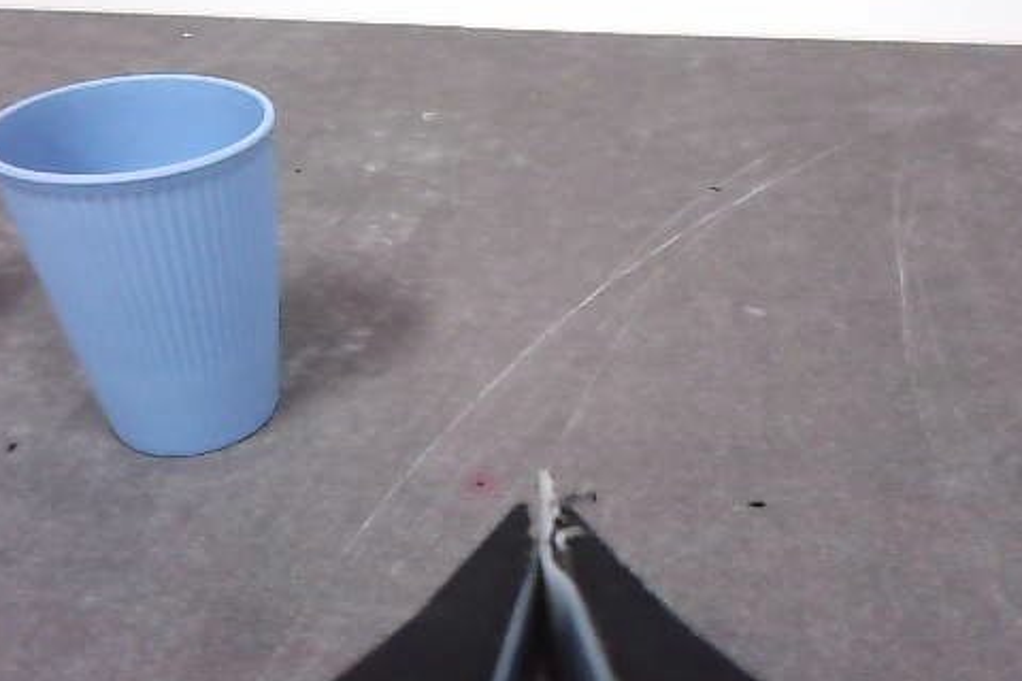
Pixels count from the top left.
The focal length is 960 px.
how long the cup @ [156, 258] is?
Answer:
119 millimeters end to end.
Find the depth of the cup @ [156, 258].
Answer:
About 270 millimeters from the camera.
